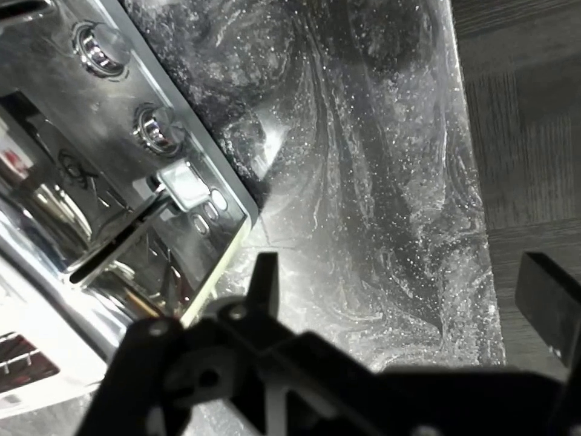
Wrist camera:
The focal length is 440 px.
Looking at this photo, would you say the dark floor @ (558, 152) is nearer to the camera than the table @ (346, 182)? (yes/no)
no
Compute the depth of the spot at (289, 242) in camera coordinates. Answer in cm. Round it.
I'd say 40 centimetres.
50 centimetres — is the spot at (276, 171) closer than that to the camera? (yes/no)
yes
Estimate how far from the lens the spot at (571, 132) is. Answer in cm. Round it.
The depth is 128 centimetres.
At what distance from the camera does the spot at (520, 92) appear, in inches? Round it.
Around 49 inches.
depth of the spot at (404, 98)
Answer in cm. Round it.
Approximately 31 centimetres.
